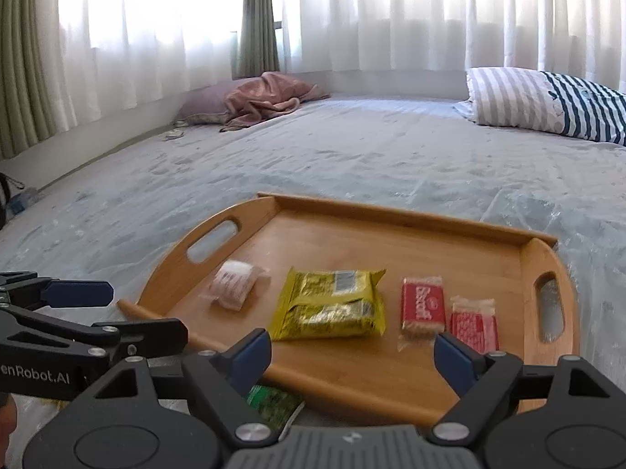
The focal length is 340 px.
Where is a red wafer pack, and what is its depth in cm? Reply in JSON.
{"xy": [472, 317], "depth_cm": 24.7}
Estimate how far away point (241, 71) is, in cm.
142.9
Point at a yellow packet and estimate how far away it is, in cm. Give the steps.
Location: (318, 305)
Endpoints: (277, 304), (383, 303)
Apparent size = √((383 - 277)² + (304 - 303)²) = 106 px
Actual size ≈ 8.4 cm
Depth = focal length × actual size / apparent size = 340 × 8.4 / 106 = 26.9 cm
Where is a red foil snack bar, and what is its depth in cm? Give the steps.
Location: (421, 307)
Endpoints: (401, 308), (444, 306)
Apparent size = √((444 - 401)² + (308 - 306)²) = 43 px
Actual size ≈ 3.4 cm
Depth = focal length × actual size / apparent size = 340 × 3.4 / 43 = 26.9 cm
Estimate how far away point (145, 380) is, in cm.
7.0
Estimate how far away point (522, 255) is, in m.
0.32
